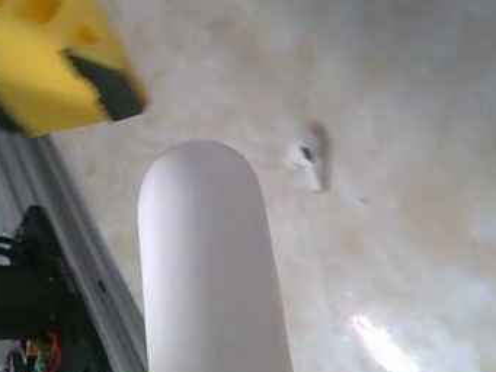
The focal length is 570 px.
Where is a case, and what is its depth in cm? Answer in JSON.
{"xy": [210, 295], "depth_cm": 8.0}
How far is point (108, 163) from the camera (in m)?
0.465
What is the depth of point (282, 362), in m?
0.080
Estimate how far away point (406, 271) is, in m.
0.260
